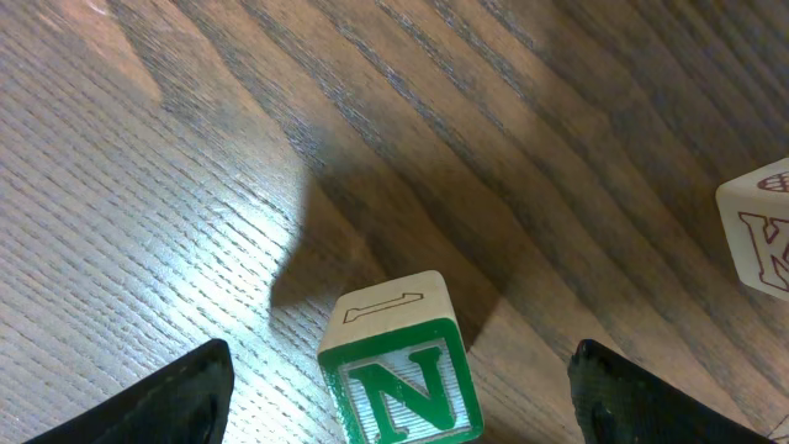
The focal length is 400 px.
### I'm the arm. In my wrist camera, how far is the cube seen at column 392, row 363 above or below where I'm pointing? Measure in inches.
up by 0.4 inches

